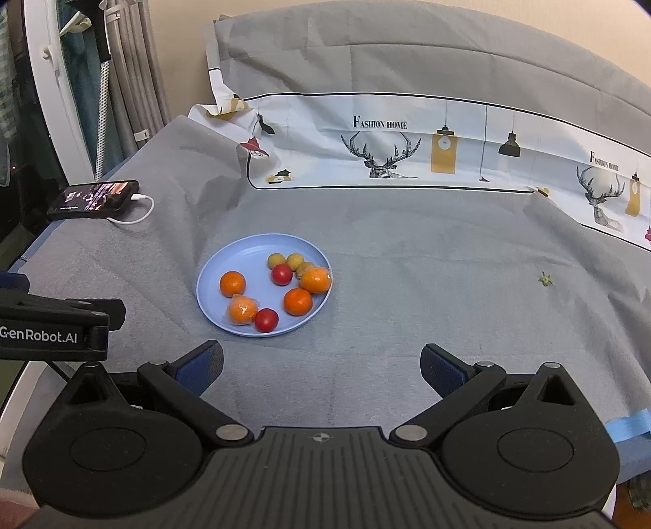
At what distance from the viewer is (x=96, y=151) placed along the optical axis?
0.754 meters

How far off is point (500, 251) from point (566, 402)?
500mm

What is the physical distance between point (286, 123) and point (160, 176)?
0.358 meters

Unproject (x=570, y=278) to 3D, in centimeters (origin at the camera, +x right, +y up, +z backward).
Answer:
(45.6, -1.0, -42.3)

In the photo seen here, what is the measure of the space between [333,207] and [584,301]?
514 mm

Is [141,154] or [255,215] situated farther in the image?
[255,215]

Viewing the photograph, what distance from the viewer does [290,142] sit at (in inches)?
27.40

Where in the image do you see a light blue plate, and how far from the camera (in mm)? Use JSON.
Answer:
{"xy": [227, 264], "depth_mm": 472}

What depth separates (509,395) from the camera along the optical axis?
0.076 metres

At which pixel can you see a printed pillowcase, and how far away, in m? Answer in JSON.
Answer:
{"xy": [427, 150], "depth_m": 0.653}

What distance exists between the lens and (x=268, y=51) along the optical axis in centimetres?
58.6

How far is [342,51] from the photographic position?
56.0 cm

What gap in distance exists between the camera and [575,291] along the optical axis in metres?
0.401

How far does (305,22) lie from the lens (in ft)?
1.772

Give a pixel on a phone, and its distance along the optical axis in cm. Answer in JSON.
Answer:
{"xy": [96, 200], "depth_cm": 34.7}

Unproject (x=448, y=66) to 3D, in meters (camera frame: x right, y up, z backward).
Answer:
(0.279, 0.457, -0.520)

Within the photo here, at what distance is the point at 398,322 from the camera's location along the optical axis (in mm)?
402

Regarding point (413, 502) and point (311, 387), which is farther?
point (311, 387)

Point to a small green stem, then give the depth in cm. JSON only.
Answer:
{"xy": [545, 279], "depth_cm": 43.2}

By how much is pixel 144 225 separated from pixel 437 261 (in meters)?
0.458

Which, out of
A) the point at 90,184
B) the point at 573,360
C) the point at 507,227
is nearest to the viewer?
the point at 573,360
